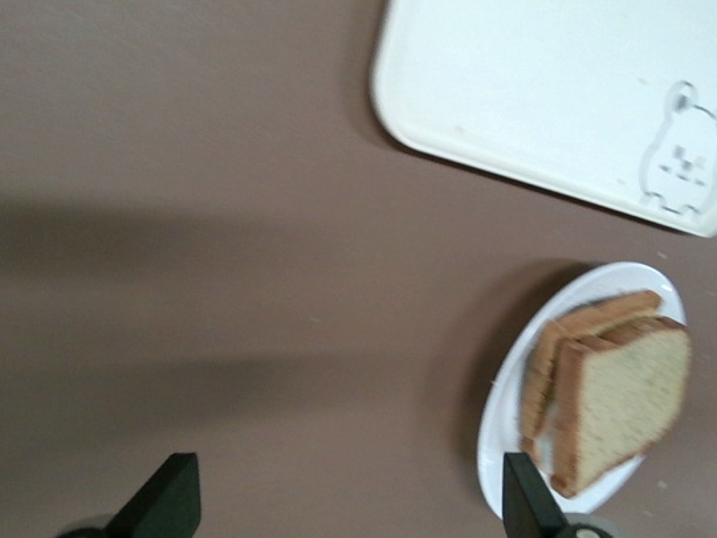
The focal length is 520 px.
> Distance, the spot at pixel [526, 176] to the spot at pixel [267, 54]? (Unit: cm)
18.0 centimeters
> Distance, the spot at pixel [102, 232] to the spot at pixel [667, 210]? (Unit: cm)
40.4 centimeters
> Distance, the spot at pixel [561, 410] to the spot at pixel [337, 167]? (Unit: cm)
21.6 centimeters
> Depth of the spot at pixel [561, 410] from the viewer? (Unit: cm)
33.2 centimeters
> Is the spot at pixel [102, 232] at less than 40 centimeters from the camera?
yep
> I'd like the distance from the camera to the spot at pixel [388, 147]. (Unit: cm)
28.0 centimeters
